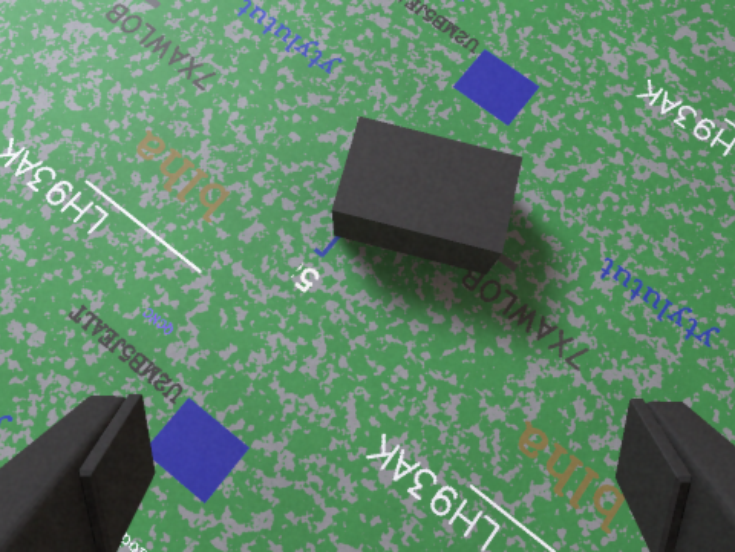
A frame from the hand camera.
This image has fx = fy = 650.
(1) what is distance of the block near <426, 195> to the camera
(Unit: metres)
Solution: It's about 0.256 m away.
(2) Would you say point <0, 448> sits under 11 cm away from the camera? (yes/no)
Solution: No
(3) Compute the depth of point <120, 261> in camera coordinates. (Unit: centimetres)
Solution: The camera is 27.9 cm from point <120, 261>.
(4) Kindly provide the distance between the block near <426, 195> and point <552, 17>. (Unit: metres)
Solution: I'd say 0.131 m.
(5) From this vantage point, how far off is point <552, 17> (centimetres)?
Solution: That's 31.5 cm.
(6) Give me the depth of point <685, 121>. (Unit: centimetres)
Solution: It's 30.2 cm away.
